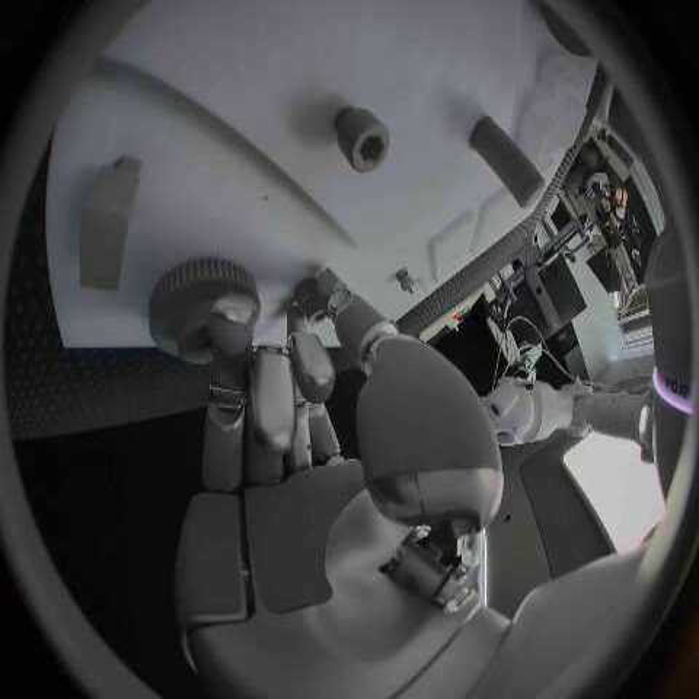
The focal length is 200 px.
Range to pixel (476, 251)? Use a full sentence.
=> Measured from the camera, pixel (476, 251) is 0.241 meters away.
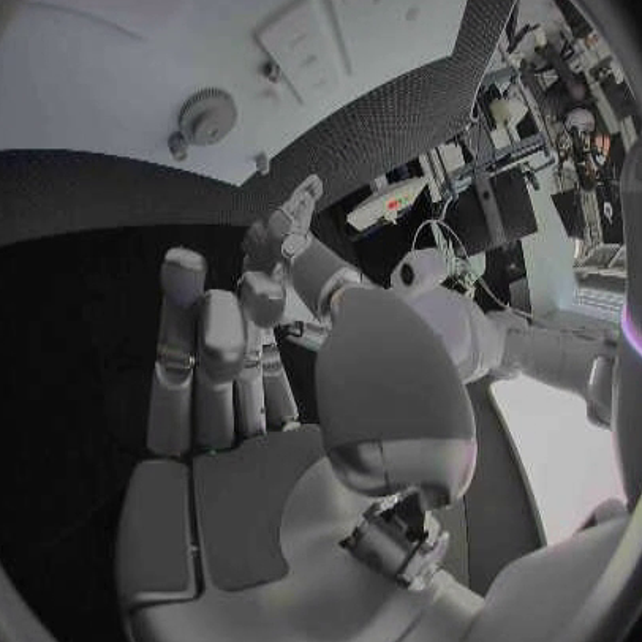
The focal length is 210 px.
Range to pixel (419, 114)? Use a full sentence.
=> Measured from the camera, pixel (419, 114) is 0.308 meters away.
